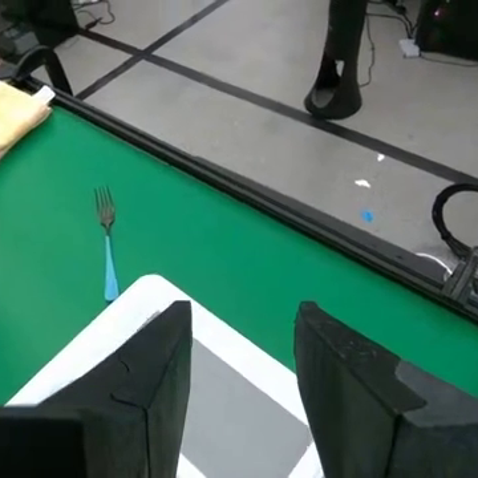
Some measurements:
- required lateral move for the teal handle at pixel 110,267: left
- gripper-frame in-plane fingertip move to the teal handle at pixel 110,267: 0.12 m to the left and 0.16 m down
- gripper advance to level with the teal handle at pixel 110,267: 0.39 m
